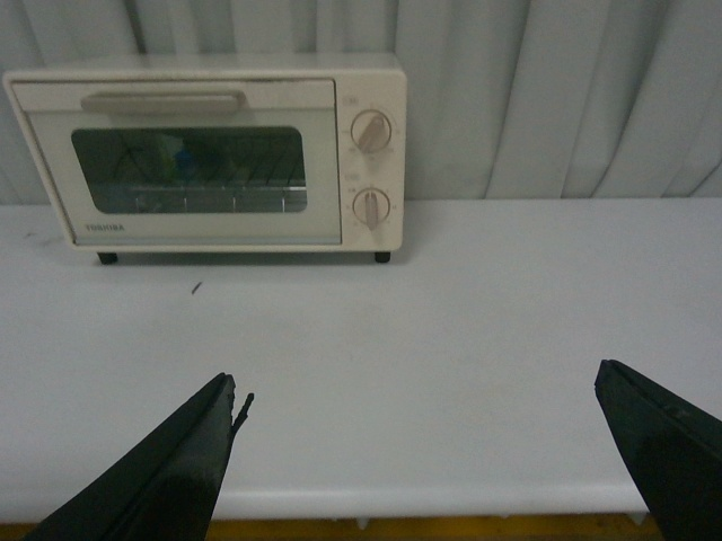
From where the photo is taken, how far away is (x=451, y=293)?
1.701 ft

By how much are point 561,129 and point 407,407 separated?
1.567 ft

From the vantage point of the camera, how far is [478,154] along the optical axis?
0.650m

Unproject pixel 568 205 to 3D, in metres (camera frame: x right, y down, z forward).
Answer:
(0.349, -0.119, 0.757)

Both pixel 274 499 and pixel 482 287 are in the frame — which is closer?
pixel 274 499

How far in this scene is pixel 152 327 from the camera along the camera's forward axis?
45.2 centimetres

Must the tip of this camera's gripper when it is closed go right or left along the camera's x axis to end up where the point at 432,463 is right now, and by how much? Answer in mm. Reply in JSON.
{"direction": "right", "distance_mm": 43}

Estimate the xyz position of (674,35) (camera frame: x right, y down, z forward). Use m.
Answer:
(0.395, -0.305, 0.564)

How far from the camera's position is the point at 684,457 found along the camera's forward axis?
7.6 cm

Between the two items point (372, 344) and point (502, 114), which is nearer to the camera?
point (372, 344)

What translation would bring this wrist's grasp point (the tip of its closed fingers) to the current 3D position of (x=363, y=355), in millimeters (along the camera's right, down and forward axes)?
(-6, 50, 309)

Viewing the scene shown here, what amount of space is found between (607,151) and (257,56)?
512 mm

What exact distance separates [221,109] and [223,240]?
0.141m

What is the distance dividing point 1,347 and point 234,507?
297 millimetres

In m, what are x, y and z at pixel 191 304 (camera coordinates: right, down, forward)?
(-0.185, 0.031, 0.486)

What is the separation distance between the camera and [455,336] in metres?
0.448

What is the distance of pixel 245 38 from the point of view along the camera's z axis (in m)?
0.559

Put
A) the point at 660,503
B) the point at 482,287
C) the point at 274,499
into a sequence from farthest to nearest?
the point at 482,287 > the point at 274,499 > the point at 660,503

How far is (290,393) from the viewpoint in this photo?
369 mm

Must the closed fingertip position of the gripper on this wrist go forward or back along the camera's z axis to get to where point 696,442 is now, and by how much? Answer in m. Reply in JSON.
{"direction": "back", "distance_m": 0.028}

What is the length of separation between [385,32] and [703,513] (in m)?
0.589

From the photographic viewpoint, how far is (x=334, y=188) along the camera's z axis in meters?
0.475

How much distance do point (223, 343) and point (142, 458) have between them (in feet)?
1.218

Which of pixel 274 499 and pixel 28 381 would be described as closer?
pixel 274 499

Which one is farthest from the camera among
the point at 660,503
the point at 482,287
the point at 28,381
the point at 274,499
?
the point at 482,287

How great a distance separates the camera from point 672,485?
0.259 feet

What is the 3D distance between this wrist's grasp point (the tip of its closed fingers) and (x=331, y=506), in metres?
0.242
